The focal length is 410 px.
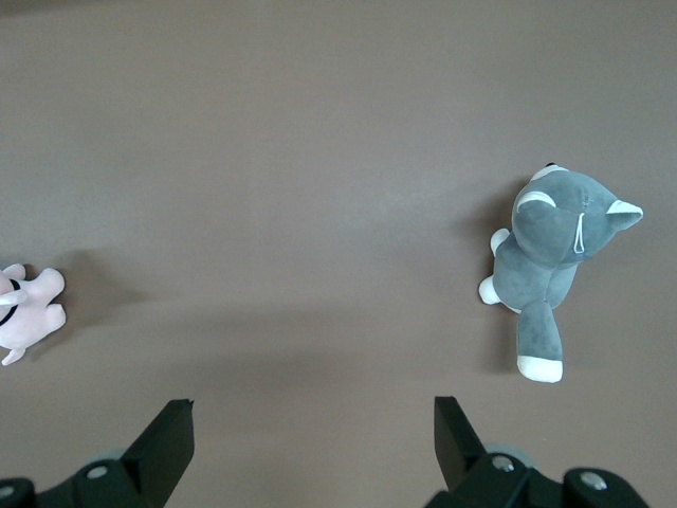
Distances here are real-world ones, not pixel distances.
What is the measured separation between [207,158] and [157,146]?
3.15 inches

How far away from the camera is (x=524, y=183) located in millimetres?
608

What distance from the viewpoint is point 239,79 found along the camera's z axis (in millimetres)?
612

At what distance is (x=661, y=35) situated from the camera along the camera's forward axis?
0.597 m

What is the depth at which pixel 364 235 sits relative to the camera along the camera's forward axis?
61.5 cm

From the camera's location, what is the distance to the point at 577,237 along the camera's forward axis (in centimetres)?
46.4

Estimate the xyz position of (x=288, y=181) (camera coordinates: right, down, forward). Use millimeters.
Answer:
(-79, -111, 614)

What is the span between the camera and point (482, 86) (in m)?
0.605

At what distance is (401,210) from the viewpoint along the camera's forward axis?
2.011 feet

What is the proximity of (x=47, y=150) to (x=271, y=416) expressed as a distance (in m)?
0.532

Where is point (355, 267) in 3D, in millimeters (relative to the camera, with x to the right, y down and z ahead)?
(22, 17, 616)

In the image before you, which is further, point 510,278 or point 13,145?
point 13,145

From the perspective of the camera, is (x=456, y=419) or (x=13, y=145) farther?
(x=13, y=145)

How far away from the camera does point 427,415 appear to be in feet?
2.038

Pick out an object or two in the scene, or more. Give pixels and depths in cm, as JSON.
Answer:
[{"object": "small pale pink plush", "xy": [30, 311], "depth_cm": 56.8}, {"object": "grey husky plush", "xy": [553, 258], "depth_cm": 48.8}]

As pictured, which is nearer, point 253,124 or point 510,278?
point 510,278

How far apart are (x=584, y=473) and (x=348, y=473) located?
60.1 centimetres

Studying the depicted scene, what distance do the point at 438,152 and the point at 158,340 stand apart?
1.678ft
